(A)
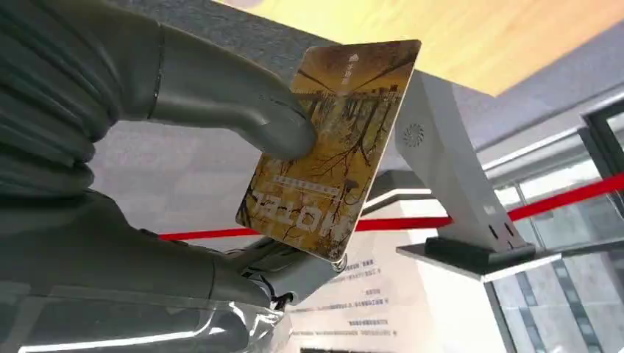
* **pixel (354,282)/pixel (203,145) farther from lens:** Pixel (354,282)
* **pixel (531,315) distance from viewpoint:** 291 centimetres
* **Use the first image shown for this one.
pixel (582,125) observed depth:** 263 centimetres
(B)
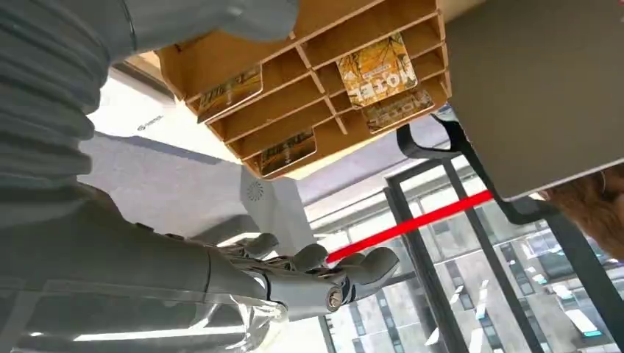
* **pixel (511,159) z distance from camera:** 26 centimetres
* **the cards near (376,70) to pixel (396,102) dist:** 3 centimetres
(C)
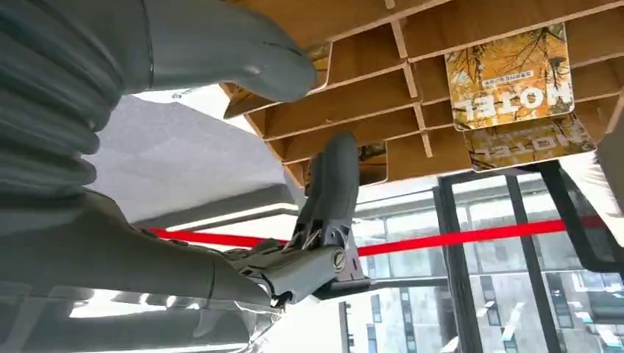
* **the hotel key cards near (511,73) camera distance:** 16 centimetres
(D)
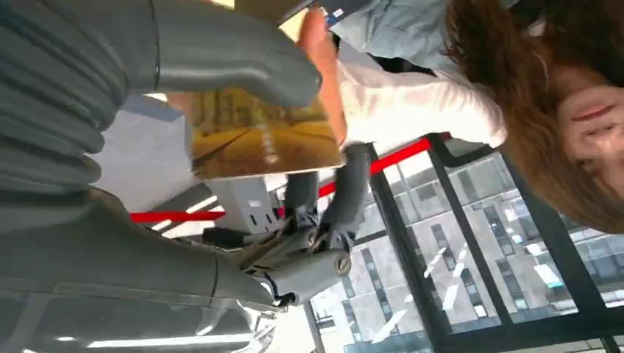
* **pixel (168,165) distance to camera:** 248 centimetres
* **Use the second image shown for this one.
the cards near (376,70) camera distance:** 25 centimetres
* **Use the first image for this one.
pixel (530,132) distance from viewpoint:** 285 centimetres
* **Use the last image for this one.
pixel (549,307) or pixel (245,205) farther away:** Pixel (549,307)
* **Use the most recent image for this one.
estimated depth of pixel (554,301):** 196 centimetres
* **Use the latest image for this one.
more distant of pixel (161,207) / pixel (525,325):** Pixel (161,207)
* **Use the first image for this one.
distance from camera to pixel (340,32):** 31 centimetres
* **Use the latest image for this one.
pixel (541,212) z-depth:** 201 centimetres
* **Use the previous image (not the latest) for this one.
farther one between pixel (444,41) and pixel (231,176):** Pixel (231,176)
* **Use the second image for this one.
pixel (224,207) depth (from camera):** 279 centimetres
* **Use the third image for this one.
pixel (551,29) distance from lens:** 15 centimetres
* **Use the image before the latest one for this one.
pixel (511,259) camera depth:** 281 centimetres
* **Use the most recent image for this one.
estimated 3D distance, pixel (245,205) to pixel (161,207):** 213 centimetres
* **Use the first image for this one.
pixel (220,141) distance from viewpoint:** 204 centimetres
